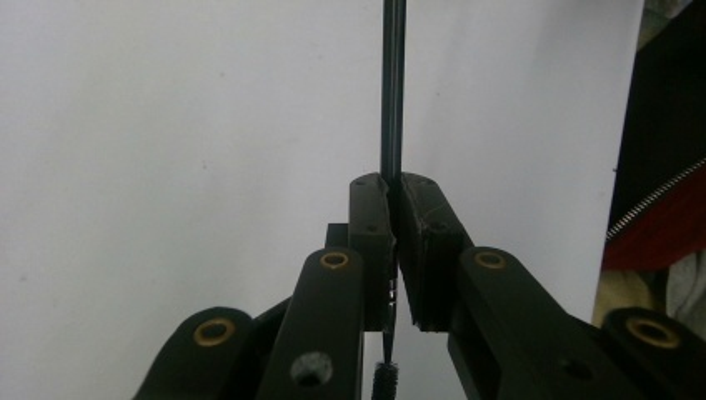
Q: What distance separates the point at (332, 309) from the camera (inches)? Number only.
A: 2.4
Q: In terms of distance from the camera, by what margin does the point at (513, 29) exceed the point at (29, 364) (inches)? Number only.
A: 2.4
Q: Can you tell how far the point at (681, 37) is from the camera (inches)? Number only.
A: 9.8
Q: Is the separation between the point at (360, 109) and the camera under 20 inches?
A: yes
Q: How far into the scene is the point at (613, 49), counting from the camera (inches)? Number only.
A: 9.8
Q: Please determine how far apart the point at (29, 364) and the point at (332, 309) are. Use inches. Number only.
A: 8.6
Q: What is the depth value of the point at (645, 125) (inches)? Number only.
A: 9.4
